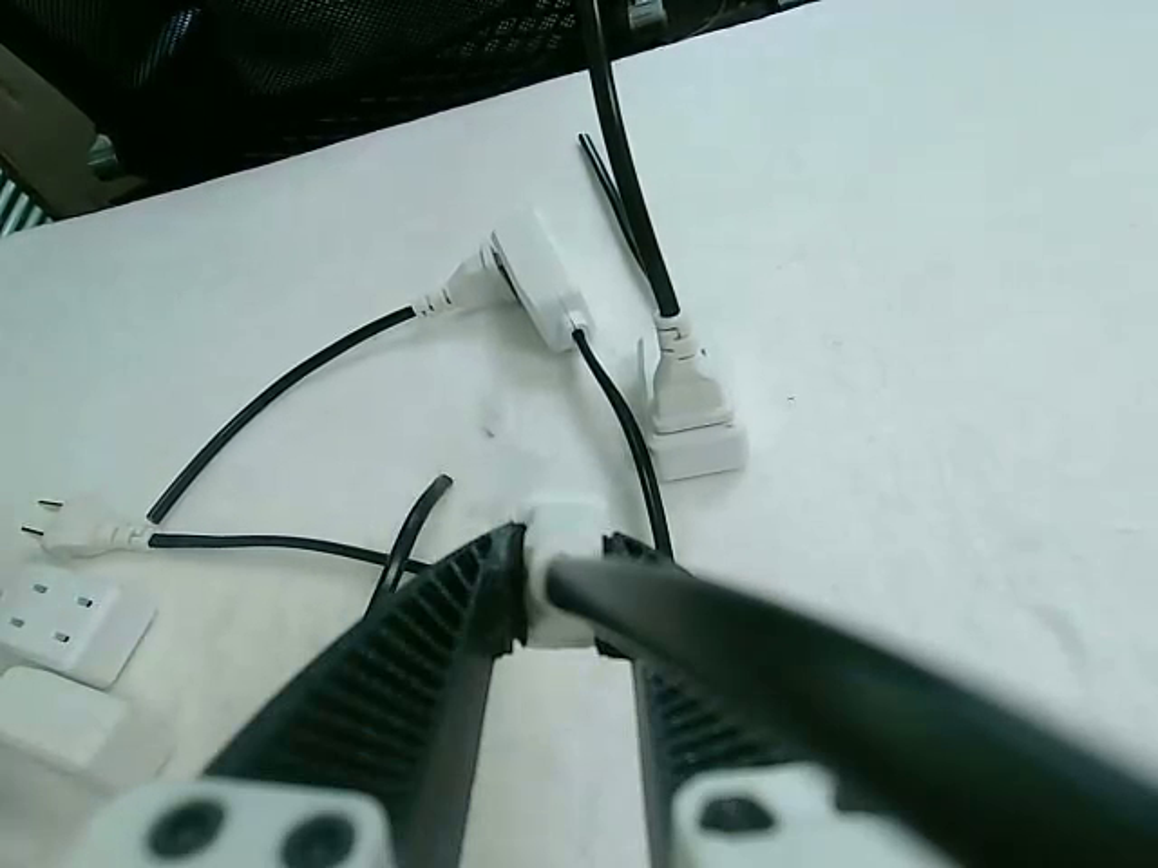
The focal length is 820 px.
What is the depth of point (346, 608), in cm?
26.5
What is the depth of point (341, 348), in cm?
32.4
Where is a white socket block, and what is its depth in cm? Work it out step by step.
Pixel: (75, 624)
Edge pixels: (59, 672), (83, 575)
Size in pixels = sqrt((83 - 59)^2 + (672 - 575)^2) = 100 px
Real size ≈ 3.1 cm
Depth = focal length * real size / size in pixels = 820 * 3.1 / 100 = 25.4 cm
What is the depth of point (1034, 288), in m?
0.258
